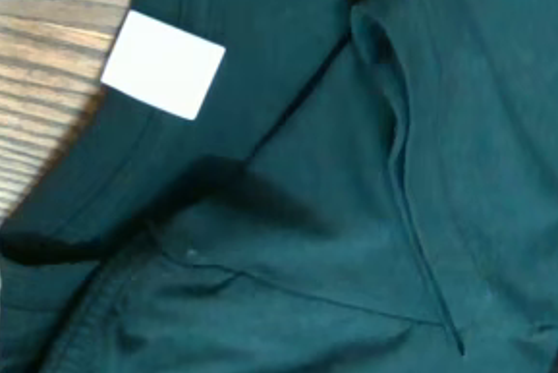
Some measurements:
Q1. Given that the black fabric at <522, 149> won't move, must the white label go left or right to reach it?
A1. right

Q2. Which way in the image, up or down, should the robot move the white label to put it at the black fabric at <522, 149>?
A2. down

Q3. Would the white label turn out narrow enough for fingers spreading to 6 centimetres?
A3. Yes.

